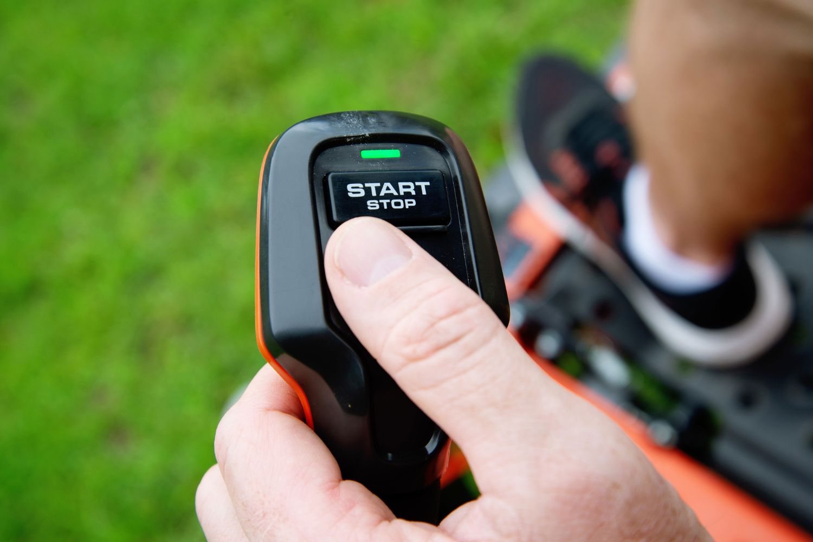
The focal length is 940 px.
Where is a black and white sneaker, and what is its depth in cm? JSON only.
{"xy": [591, 219], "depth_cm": 72.8}
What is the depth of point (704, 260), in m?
0.681
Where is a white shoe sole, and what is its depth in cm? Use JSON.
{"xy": [647, 304], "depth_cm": 69.4}
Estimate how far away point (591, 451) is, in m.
0.341
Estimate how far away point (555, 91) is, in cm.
79.8
